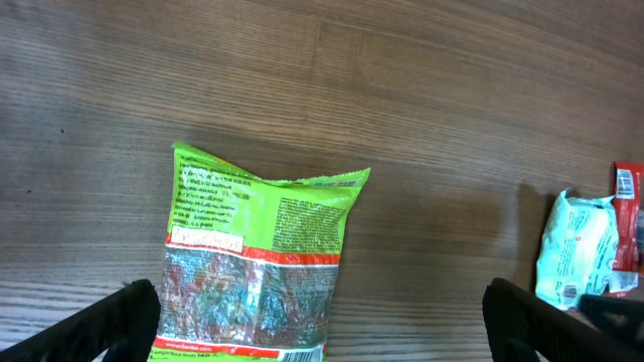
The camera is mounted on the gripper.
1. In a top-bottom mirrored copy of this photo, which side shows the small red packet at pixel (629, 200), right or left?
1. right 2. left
1
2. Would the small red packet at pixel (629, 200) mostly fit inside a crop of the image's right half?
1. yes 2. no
1
